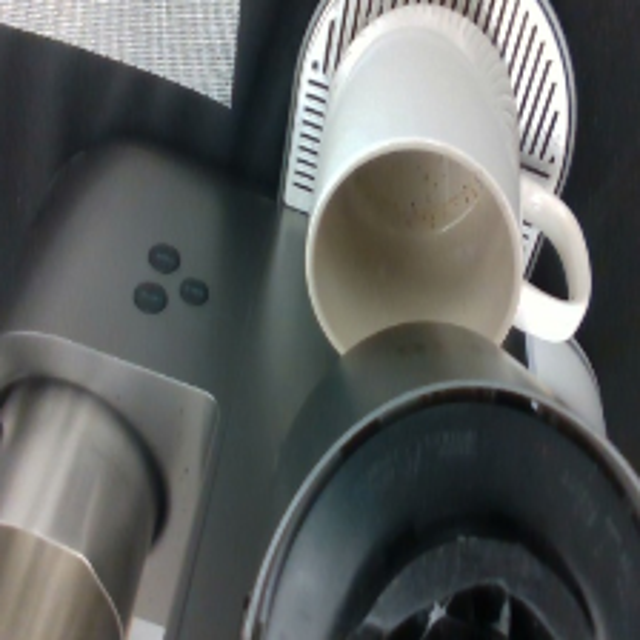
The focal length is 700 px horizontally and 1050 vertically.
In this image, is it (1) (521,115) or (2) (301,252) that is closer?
(1) (521,115)

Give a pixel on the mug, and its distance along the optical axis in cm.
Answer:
(412,244), 38.8 cm

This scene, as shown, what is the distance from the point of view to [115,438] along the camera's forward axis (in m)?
0.340

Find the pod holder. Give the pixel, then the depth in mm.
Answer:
[458, 530], 163 mm

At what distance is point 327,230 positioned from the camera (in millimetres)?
341

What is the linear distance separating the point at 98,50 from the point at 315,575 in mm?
312

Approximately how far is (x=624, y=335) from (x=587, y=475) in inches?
11.74

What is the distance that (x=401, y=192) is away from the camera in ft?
1.275

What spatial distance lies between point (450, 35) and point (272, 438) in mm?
152

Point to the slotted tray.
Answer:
(321, 115)

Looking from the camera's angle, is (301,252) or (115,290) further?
(301,252)

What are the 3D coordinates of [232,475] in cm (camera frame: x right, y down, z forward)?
(-4.2, 4.5, 30.5)

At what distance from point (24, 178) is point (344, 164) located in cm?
26.3

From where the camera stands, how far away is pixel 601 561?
0.550 ft

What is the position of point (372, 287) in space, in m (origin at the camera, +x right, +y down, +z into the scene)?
(0.022, -0.012, 0.366)

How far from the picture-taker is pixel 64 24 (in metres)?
0.408

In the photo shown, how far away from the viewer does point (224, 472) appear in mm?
306

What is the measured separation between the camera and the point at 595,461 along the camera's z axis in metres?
0.169

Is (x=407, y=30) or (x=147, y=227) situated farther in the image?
(x=147, y=227)

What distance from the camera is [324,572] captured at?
16.8 cm
